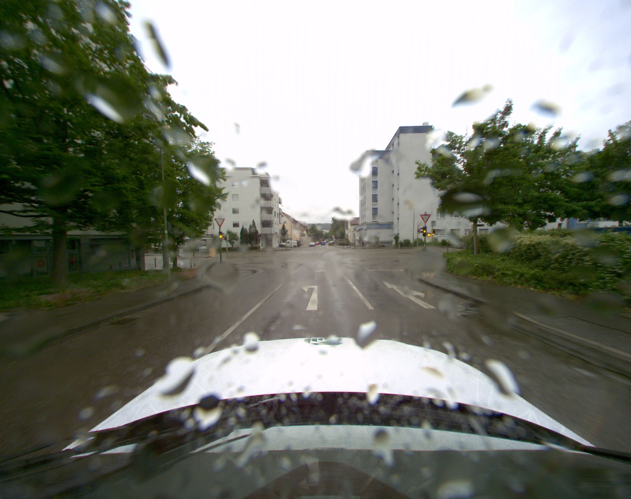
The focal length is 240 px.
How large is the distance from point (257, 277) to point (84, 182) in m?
7.94

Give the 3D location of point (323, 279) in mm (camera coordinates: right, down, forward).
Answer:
(186, 1450, 11221)

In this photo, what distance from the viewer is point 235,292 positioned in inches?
342

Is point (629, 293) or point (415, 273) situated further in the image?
point (415, 273)

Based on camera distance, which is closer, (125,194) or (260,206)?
(125,194)

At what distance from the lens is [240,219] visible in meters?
47.9

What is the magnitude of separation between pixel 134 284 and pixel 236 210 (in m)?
44.0

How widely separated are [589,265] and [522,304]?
1995 millimetres

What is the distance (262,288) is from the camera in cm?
914

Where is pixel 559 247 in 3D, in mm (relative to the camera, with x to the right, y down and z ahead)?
(6895, -28, 6791)

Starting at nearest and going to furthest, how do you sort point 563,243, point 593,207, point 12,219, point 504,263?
point 563,243 → point 504,263 → point 12,219 → point 593,207

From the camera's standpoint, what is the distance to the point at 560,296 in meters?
6.10

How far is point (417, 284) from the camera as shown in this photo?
932 cm

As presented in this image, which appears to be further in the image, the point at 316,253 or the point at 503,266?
the point at 316,253

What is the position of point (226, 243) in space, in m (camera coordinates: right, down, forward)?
(-19.06, -0.87, 48.07)

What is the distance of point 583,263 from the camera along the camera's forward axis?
583 cm

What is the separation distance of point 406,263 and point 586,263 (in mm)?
14453

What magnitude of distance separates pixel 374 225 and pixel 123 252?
4189cm

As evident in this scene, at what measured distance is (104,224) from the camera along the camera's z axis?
29.0ft

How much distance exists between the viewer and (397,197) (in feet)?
149

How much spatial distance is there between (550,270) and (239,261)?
85.0 feet

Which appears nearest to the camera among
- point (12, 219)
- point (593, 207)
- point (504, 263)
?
point (504, 263)

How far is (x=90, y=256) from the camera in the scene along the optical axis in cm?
1314
